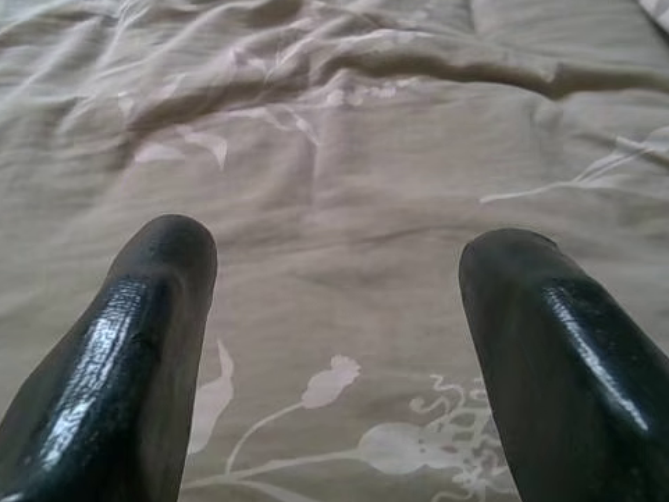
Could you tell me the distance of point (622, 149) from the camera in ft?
1.031

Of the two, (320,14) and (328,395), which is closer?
(328,395)

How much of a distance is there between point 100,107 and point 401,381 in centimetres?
24.9

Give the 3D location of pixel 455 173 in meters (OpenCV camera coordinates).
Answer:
(0.066, -0.043, 0.313)

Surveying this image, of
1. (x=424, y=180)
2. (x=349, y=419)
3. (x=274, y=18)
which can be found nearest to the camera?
(x=349, y=419)

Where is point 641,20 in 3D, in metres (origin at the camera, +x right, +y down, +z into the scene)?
(0.202, -0.152, 0.371)

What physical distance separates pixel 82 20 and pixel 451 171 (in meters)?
0.293

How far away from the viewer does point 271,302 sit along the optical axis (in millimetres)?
274

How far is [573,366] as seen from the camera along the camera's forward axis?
0.067 metres

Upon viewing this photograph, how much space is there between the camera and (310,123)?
336 mm

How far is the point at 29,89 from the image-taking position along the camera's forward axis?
1.167 feet

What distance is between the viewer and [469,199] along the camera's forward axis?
0.303 m

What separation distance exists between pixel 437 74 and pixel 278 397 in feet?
0.734

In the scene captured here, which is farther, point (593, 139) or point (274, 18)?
point (274, 18)

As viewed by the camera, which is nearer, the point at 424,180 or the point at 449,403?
the point at 449,403

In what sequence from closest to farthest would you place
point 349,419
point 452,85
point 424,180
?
point 349,419 < point 424,180 < point 452,85

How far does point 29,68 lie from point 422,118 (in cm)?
26.8

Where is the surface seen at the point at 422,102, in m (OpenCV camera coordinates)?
(0.053, -0.091, 0.343)

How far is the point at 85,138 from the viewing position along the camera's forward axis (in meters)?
0.332

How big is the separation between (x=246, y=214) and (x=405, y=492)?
15.5 cm

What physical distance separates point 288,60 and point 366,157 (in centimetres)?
9.7

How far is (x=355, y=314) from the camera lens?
0.886 ft

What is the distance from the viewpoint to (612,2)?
1.267 feet
